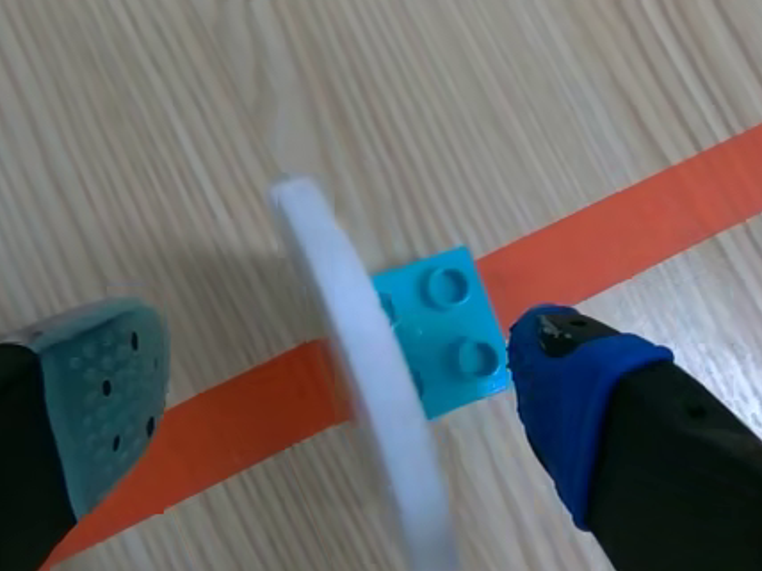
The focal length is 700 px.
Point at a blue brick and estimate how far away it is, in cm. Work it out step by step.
Pixel: (433, 297)
Endpoints: (419, 261), (474, 398)
Size in pixels = √((474 − 419)² + (398 − 261)²) = 148 px
Real size ≈ 3.5 cm
Depth = focal length × real size / size in pixels = 700 × 3.5 / 148 = 16.6 cm
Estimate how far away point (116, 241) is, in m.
0.164
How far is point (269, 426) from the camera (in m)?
0.161
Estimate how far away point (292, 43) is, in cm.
17.3
